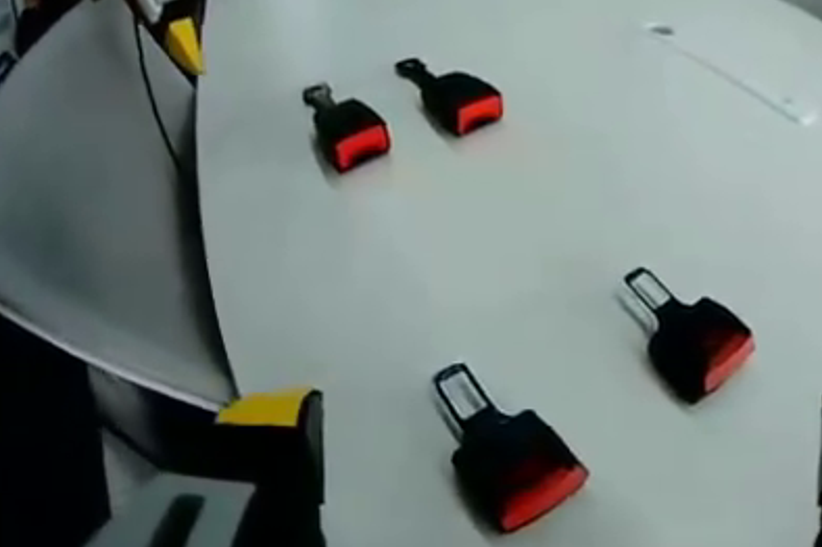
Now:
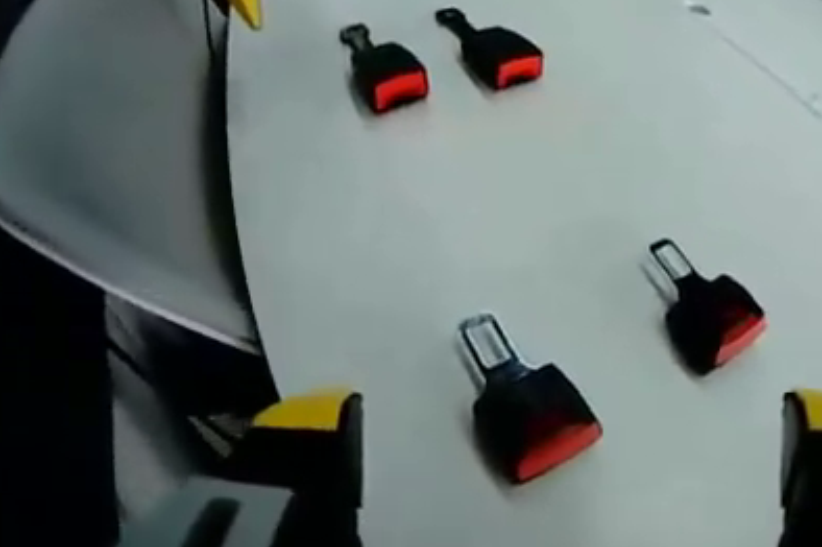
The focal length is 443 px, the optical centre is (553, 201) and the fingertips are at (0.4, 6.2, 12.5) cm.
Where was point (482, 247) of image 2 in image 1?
[453, 295]
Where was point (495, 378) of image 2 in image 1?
[473, 428]
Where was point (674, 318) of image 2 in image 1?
[656, 348]
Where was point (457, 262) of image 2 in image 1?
[429, 310]
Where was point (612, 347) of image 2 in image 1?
[593, 384]
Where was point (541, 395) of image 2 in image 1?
[521, 442]
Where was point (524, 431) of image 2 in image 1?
[506, 480]
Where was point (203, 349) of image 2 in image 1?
[190, 419]
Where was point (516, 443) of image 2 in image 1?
[499, 493]
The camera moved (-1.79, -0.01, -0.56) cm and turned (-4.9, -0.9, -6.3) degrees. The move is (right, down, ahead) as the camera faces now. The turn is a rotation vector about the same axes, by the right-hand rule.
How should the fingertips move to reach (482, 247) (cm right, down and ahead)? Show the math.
Same point in image 1: (453, 295)
Lens distortion: too large to triangulate
Estimated depth ≈ 26.7 cm
Right of the camera = (x - centre x) · depth / focal length = (482 - 553) · 26.7 / 443 = -4.3 cm
Down from the camera = (y - centre y) · depth / focal length = (247 - 201) · 26.7 / 443 = 2.8 cm
From the fingertips = (right, down, depth) - fingertips = (-4.3, 2.8, 26.7) - (0.4, 6.2, 12.5) = (-4.7, -3.4, 14.2) cm
Between the fingers? no
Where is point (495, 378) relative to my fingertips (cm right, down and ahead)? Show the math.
Same point in image 1: (473, 428)
Lens distortion: too large to triangulate
Estimated depth ≈ 20.2 cm
Right of the camera ≈ -2.8 cm
Down from the camera ≈ 8.6 cm
From the fingertips = (right, down, depth) - fingertips = (-2.8, 8.6, 20.2) - (0.4, 6.2, 12.5) = (-3.2, 2.4, 7.7) cm
Between the fingers? no
